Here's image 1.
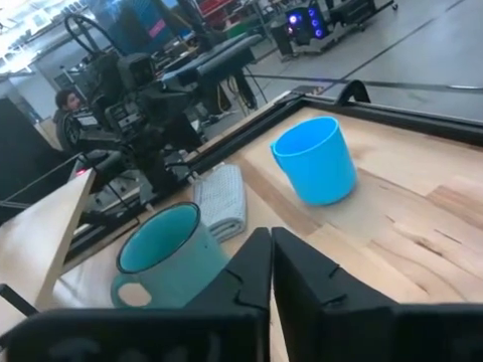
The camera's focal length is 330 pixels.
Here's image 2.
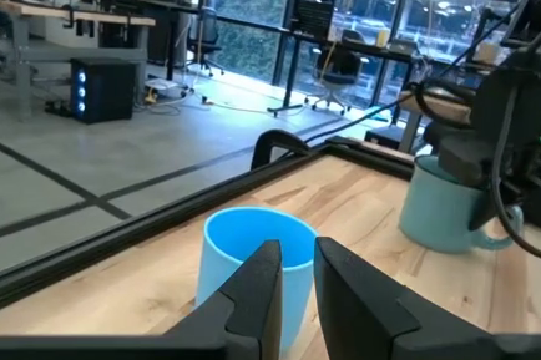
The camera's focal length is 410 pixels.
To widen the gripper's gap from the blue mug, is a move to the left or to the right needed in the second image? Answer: left
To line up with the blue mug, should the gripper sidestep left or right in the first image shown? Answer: right
